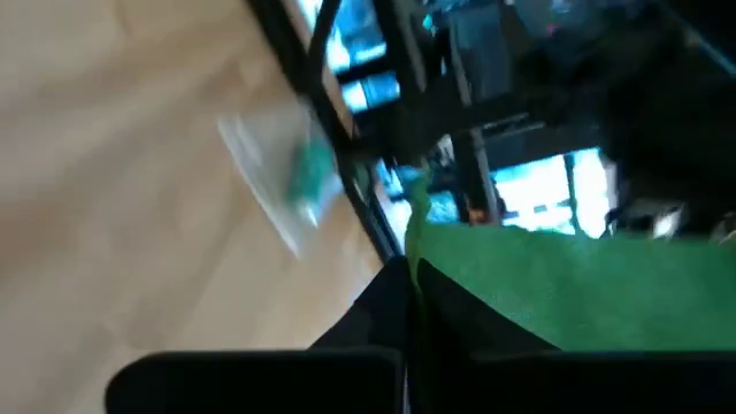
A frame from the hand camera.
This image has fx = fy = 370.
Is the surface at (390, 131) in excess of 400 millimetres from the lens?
Yes.
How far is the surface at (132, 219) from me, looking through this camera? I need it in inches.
Approx. 10.2 inches.
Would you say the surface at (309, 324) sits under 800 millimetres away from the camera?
Yes.
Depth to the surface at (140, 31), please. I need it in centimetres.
Approx. 30.0 centimetres.
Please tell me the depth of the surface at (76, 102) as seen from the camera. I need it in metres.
Approx. 0.240 metres.
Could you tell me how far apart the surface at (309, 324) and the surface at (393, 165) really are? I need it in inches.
Approx. 10.6 inches.
